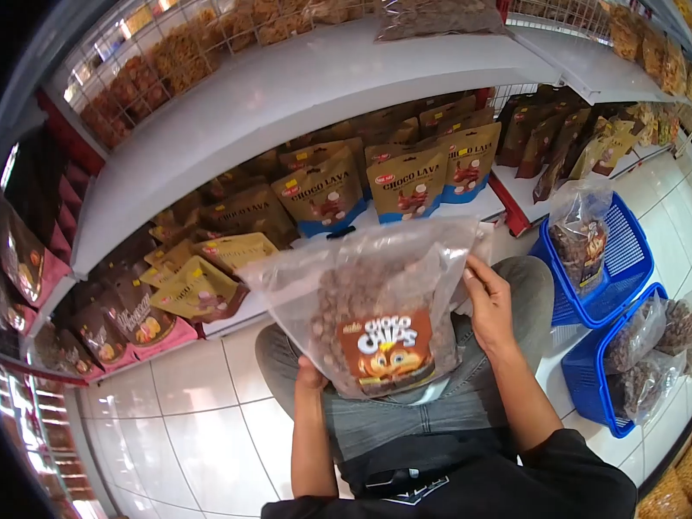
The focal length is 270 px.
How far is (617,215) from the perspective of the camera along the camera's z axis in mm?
482

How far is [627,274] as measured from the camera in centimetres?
47.9

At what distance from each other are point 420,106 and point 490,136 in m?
0.20

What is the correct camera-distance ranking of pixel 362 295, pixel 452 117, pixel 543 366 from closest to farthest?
pixel 362 295
pixel 452 117
pixel 543 366

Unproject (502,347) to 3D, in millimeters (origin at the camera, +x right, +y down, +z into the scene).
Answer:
(221, 128, 319)

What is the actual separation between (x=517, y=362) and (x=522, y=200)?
0.52 m

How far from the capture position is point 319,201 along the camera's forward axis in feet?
1.83

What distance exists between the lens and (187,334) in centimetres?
64.4

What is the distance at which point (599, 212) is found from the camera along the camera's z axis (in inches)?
18.44

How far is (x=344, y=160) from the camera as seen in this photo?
0.50 metres

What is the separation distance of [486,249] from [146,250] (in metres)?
0.78

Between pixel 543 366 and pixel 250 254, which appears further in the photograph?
pixel 543 366

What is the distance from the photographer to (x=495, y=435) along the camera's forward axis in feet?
1.18

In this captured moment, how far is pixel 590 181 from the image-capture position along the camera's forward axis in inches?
17.24

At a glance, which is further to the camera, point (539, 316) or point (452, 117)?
point (452, 117)

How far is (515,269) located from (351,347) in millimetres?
334

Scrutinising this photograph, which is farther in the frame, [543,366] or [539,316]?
[543,366]

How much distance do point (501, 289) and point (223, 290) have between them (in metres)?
0.56

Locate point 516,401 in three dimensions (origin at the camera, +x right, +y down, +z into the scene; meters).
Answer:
(0.259, 0.226, 0.309)

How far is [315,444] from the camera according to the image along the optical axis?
1.268 ft

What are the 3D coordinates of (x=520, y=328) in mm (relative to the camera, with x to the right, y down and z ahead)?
(304, 124, 385)

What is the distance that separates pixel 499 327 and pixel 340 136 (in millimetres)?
473

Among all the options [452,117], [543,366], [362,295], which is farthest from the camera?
[543,366]
